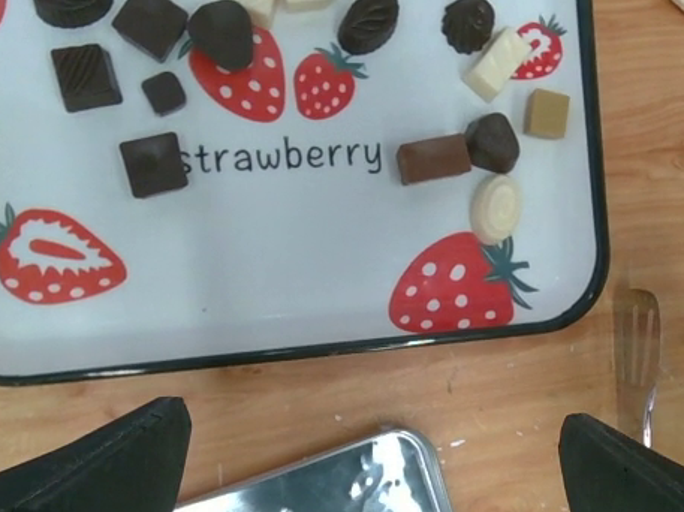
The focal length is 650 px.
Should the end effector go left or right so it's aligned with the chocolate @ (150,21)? Left, that's it.
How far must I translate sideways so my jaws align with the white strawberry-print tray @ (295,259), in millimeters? Roughly 44 millimeters to the left for the white strawberry-print tray @ (295,259).
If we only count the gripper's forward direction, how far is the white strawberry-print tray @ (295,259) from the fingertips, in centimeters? That'd be 17.0 centimeters.
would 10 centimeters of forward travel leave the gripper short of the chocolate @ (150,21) Yes.
